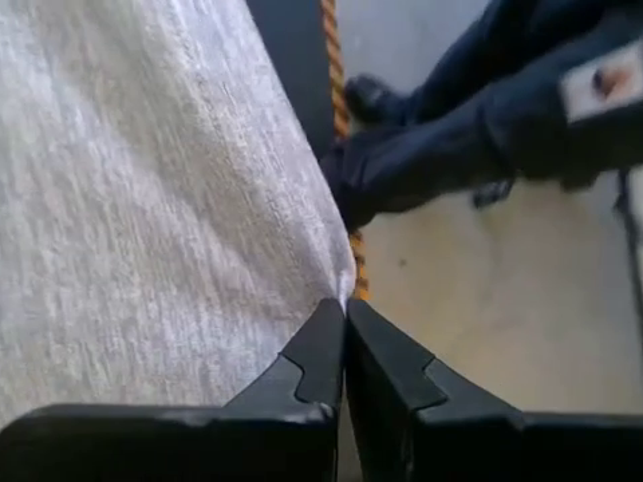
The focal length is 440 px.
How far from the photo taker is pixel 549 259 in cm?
144.6

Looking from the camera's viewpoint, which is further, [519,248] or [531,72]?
[519,248]

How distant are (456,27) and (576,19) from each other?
0.740 meters

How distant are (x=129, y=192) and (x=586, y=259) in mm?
1682

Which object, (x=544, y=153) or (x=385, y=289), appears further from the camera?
(x=385, y=289)

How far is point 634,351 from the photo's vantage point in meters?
1.616

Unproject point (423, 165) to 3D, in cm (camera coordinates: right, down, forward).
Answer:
(17.8, -13.3, 78.0)

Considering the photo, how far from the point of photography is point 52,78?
0.148m

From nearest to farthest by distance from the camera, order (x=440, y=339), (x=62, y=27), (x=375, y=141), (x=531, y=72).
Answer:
(x=62, y=27) → (x=531, y=72) → (x=375, y=141) → (x=440, y=339)

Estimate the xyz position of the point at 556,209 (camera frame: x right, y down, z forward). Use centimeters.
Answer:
(76.8, -10.3, 148.1)

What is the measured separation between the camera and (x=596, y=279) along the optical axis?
1.547 metres

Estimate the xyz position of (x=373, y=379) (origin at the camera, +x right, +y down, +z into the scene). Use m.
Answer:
(0.008, 0.023, 0.073)

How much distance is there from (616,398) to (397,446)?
1878 millimetres

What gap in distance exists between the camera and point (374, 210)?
0.934m

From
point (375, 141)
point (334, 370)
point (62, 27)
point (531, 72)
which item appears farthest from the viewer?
point (375, 141)

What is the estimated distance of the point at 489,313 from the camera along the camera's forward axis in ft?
4.310

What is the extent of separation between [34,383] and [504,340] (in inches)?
54.44

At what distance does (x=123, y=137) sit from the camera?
6.05 inches

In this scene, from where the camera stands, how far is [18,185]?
140 mm

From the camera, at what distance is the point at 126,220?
5.96 inches

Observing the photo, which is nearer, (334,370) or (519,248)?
(334,370)

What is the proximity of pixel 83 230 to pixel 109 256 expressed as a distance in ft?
0.041
